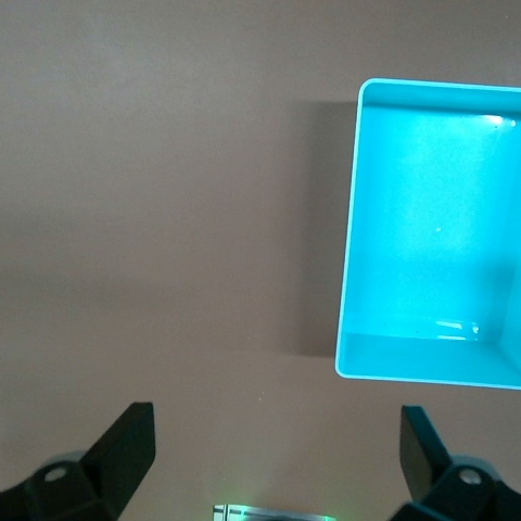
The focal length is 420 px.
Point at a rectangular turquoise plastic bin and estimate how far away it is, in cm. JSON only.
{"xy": [473, 174], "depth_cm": 51.4}
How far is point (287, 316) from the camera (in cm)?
57.1
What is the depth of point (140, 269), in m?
0.56
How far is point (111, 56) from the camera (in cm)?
49.5
